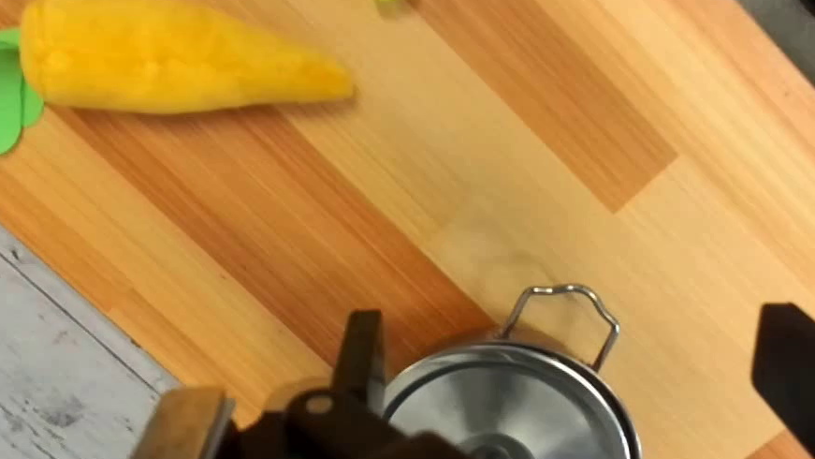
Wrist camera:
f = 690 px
How wide does the hand have to open to take the yellow-orange vegetable located at (129, 48)? 3.6 centimetres
What distance is the yellow-orange vegetable located at (129, 48) from the camera at? 21.7 centimetres
Estimate the actual length of the yellow-orange vegetable located at (129, 48). 10.0 centimetres
